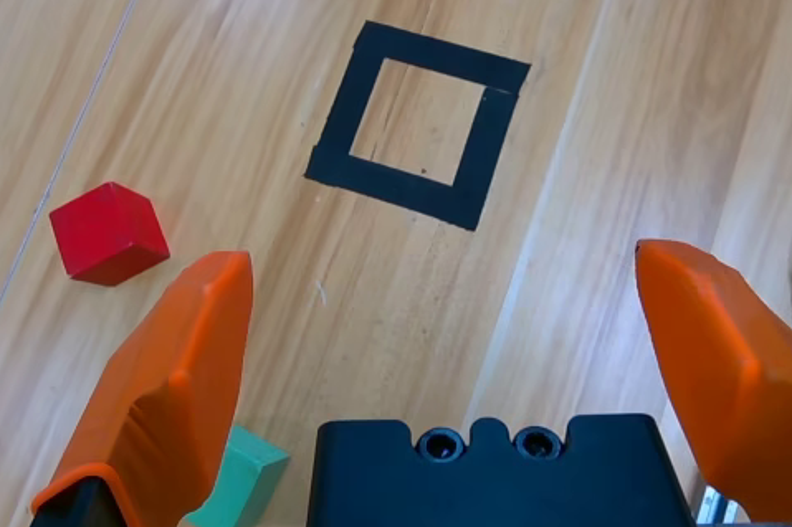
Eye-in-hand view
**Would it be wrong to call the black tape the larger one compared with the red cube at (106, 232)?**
no

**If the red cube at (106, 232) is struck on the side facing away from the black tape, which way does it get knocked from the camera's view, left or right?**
right

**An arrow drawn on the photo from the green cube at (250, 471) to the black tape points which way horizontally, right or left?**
right

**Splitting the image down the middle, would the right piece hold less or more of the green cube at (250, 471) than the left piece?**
less

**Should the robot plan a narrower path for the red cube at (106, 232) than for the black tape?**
yes

